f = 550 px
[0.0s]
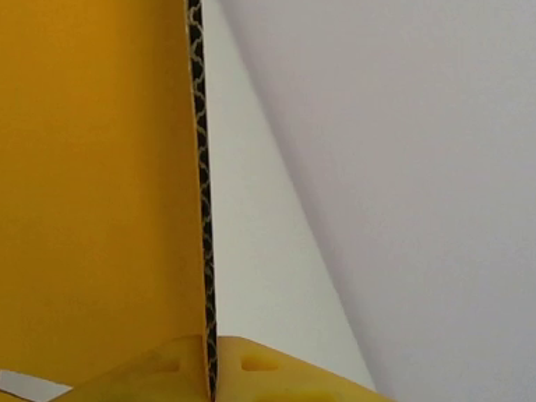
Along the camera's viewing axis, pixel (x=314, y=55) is 0.50m out.
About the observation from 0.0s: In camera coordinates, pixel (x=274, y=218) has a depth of 0.51m.
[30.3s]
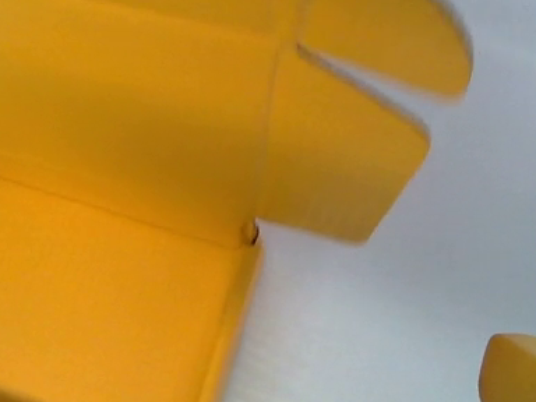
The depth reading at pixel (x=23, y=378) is 0.22m.
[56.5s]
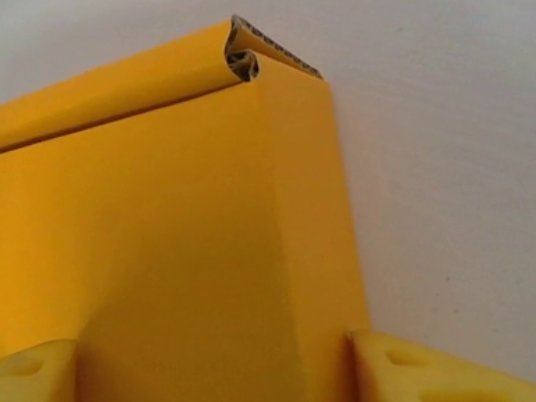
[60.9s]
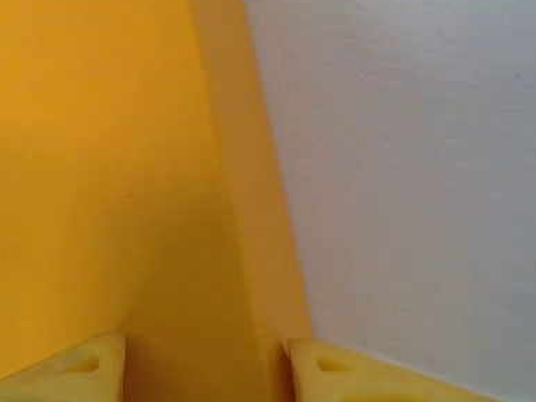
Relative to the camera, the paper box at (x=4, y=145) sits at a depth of 0.10m.
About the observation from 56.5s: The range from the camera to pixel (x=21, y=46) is 0.14m.
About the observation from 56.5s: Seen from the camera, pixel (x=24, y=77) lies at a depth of 0.14m.
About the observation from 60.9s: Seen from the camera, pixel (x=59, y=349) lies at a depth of 0.10m.
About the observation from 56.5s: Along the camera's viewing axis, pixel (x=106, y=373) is 0.09m out.
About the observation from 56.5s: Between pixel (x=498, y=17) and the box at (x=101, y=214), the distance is 0.07m.
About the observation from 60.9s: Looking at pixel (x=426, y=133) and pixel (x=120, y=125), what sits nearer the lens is pixel (x=120, y=125).
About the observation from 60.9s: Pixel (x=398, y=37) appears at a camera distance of 0.11m.
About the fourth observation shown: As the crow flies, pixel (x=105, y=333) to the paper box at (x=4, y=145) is 0.04m.
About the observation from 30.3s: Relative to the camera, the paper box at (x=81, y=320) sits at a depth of 0.23m.
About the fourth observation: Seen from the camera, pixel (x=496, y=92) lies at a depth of 0.10m.
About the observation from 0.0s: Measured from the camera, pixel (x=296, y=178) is 0.54m away.
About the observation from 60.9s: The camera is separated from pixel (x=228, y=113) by 0.09m.
